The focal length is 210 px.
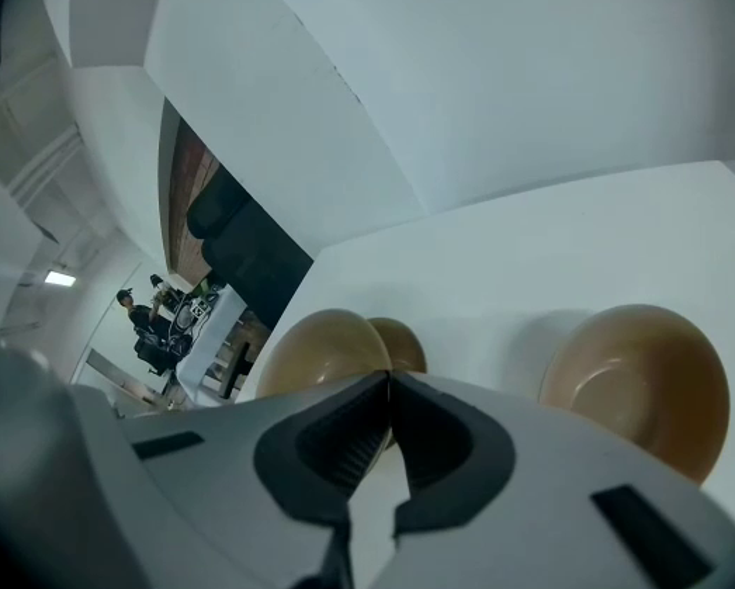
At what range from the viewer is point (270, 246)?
2.389 feet

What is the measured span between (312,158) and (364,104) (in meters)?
0.141

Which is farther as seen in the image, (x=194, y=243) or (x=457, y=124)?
(x=194, y=243)

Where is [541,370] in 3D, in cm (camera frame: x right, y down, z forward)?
(13.1, 6.2, 12.9)

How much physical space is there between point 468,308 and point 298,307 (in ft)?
1.072

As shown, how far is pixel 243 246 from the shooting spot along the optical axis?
0.744 meters

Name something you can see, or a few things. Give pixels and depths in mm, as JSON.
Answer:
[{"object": "held bowl", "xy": [314, 352], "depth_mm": 163}]

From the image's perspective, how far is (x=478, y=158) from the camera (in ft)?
1.153

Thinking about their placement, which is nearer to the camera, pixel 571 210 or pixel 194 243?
pixel 571 210

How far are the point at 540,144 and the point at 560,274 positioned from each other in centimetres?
33.0

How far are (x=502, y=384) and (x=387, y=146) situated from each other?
32.4cm

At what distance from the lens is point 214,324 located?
98.9 cm

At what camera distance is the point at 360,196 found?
363 millimetres

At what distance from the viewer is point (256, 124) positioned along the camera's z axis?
0.301 m

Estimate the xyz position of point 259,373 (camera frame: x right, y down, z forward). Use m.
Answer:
(-0.197, 0.145, 0.364)

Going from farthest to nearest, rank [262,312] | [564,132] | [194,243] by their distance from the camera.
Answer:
[194,243]
[262,312]
[564,132]

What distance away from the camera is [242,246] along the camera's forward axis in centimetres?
74.5

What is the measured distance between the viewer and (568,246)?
15.7 cm
